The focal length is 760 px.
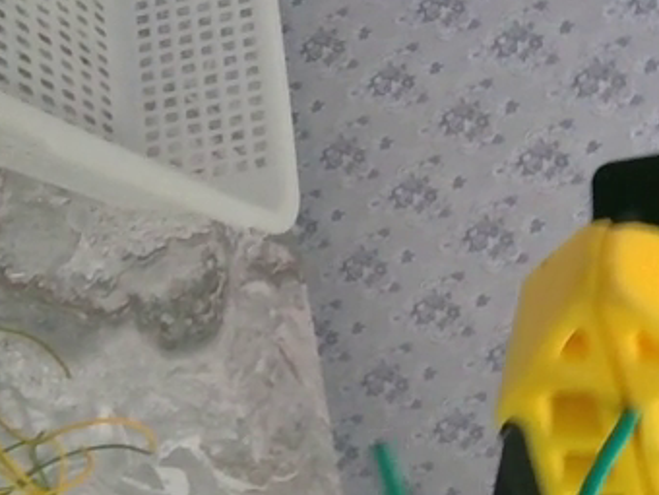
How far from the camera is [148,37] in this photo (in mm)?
528

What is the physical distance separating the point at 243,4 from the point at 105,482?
0.310 meters

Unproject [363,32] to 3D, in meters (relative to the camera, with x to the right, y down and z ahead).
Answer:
(0.036, -0.216, 0.788)

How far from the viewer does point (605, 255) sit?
11.8cm

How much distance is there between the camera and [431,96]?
29.52 inches

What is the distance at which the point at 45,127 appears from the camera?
0.303 meters

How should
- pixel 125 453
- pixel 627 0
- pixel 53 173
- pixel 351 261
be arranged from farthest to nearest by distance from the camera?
pixel 351 261
pixel 627 0
pixel 125 453
pixel 53 173

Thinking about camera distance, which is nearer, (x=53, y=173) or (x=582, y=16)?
(x=53, y=173)

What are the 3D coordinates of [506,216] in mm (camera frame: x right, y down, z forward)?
(167, -29, 706)

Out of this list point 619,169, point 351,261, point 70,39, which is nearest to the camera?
point 619,169

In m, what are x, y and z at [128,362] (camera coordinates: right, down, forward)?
(-0.120, 0.069, 0.470)

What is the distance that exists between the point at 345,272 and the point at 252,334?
0.188m

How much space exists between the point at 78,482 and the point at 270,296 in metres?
0.262

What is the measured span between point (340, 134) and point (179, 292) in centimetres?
31.5

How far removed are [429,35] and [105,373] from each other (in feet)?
1.553

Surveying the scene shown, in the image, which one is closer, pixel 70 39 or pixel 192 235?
pixel 70 39

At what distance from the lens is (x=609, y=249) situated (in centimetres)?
11.8

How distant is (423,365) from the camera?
2.380ft

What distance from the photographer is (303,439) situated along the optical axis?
2.077ft

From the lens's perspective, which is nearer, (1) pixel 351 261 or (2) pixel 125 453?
(2) pixel 125 453

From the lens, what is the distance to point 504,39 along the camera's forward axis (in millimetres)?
722

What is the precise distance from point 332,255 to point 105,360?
0.356 m

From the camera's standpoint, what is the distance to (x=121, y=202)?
0.479m
